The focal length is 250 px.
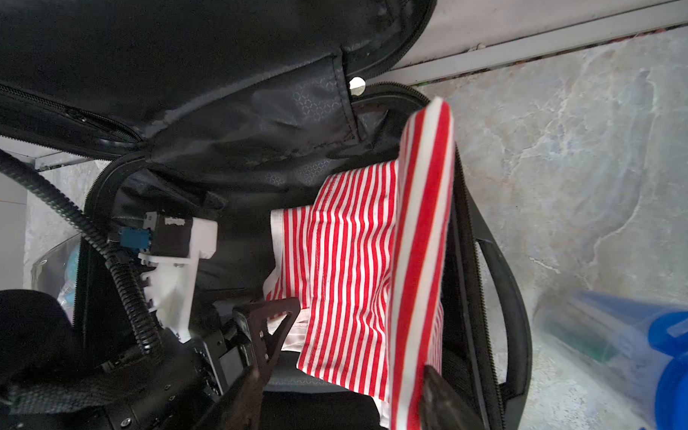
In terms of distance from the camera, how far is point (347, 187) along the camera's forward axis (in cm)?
25.3

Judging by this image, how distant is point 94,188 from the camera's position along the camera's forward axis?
0.889 feet

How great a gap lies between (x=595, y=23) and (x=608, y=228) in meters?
0.183

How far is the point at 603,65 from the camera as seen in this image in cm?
25.8

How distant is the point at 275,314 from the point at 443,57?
1.025 ft

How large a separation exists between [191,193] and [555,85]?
16.02 inches

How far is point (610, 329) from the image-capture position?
0.163 m

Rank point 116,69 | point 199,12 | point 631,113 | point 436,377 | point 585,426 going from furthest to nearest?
point 631,113 > point 585,426 > point 116,69 > point 199,12 > point 436,377

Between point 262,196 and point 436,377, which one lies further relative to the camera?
point 262,196

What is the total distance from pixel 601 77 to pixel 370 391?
0.344 m

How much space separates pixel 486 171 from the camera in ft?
0.884

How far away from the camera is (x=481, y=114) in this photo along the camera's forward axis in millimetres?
278

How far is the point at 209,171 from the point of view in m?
0.267

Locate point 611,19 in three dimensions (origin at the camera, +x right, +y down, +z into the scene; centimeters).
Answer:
(24.8, -16.9, 26.4)

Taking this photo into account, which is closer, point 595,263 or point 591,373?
point 591,373

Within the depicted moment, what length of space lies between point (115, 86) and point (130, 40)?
63 mm

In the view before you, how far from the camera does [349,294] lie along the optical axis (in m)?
0.243

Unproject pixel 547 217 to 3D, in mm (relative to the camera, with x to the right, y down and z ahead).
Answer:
(193, 3, 251)

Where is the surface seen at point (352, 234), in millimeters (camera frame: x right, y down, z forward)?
(7, 19, 243)

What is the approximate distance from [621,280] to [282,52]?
1.082 ft

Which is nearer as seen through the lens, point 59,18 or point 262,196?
point 59,18

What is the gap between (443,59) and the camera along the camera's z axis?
11.71 inches

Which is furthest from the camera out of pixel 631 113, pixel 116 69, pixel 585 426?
pixel 631 113
